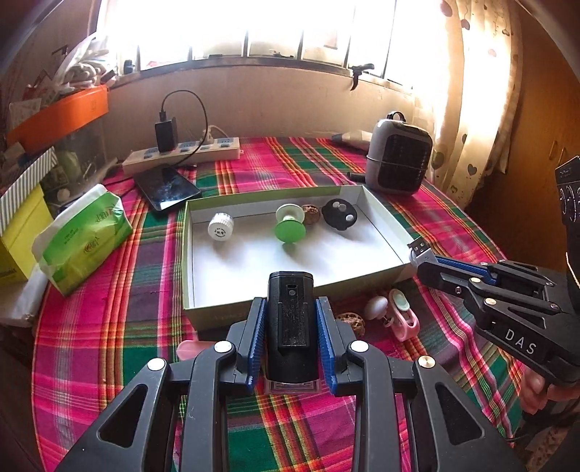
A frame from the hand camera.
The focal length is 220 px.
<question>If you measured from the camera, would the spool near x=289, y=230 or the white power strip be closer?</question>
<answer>the spool</answer>
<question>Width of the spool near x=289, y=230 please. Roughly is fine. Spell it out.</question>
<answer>one inch</answer>
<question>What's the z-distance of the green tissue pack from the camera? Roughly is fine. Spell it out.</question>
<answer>seven inches</answer>
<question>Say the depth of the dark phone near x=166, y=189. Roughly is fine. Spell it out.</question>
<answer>twelve inches</answer>
